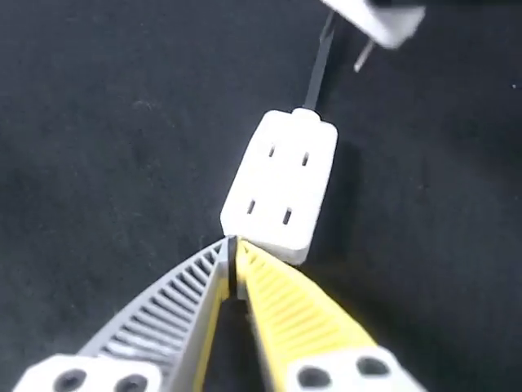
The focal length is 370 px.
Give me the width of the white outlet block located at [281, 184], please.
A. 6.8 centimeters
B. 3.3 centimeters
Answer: B.
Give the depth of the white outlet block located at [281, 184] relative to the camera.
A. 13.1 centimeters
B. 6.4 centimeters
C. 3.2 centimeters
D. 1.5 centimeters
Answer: A.
